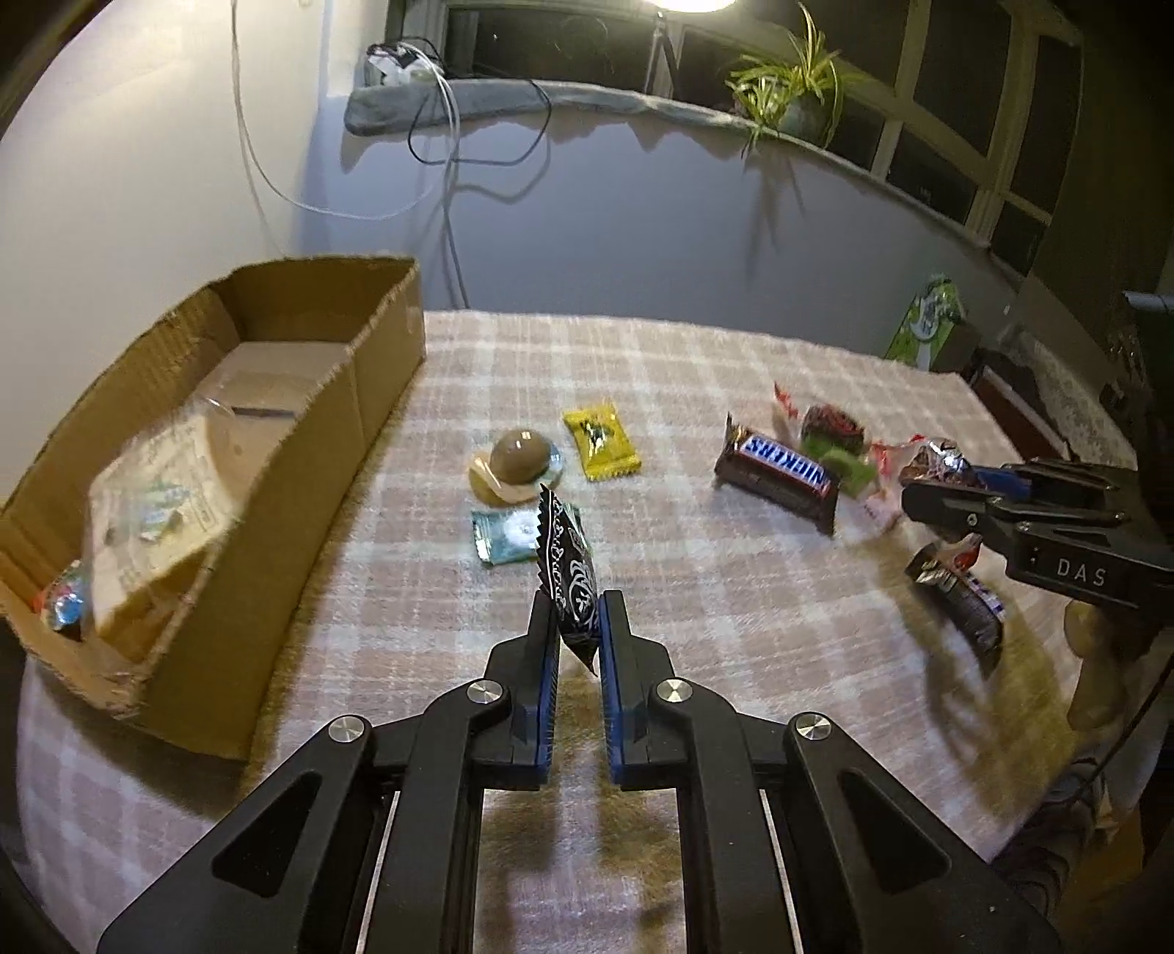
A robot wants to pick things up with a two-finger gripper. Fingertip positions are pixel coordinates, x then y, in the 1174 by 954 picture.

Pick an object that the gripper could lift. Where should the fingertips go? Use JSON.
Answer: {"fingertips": [[456, 444], [588, 478]]}

